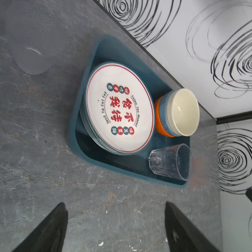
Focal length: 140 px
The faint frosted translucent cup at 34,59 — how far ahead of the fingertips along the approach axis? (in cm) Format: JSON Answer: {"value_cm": 22.8}
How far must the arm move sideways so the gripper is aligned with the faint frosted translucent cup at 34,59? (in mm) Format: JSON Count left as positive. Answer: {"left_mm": 149}
